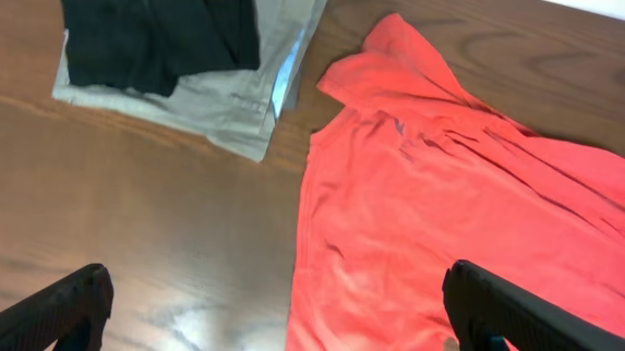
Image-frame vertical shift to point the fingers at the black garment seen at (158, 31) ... up
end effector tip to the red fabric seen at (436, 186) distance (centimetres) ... 44.6
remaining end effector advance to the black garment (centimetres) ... 34.2
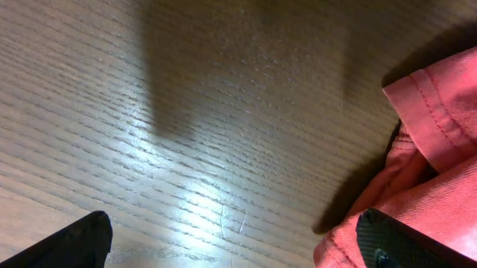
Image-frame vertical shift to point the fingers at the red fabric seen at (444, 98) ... up
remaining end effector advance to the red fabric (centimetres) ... 4.2
